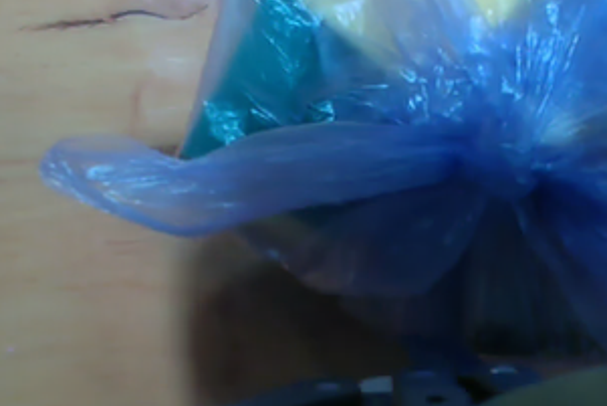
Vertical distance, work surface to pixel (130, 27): 0.0 cm.
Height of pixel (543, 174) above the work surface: 11.1 cm.
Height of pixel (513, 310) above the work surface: 10.4 cm.
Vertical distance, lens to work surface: 41.5 cm.
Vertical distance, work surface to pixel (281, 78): 8.1 cm.
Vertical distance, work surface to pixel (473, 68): 11.0 cm.
